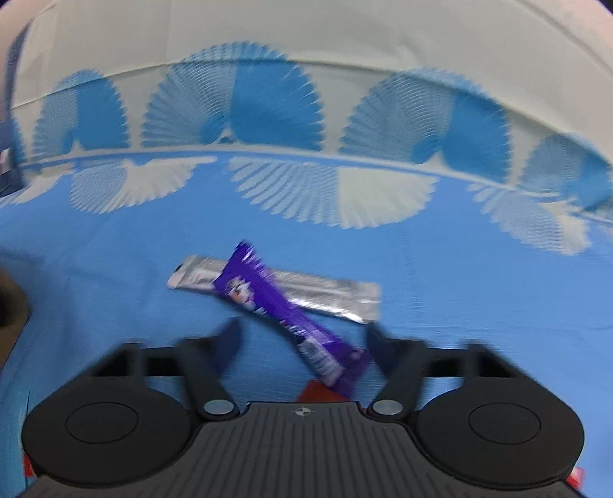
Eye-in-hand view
Looking through the camera, the silver wrapper @ (326, 295) is about 209 mm away.
Looking at the spot at (418, 385) and the spot at (63, 215), what sits nearer the lens is the spot at (418, 385).
The z-distance from the camera to the blue tablecloth @ (115, 307) is 199 mm.
From the camera's viewpoint, the farther of the purple snack bar @ (276, 307) and the spot at (436, 125) is the spot at (436, 125).
The distance separating the purple snack bar @ (276, 307) and the silver wrapper @ (326, 295) is roughly 48 mm.
From the lens, the spot at (514, 322) is about 195 mm away.
The vector from the blue tablecloth @ (115, 307) to the spot at (358, 196) has a length of 275 mm.
The depth of the spot at (358, 196) is 322 mm.
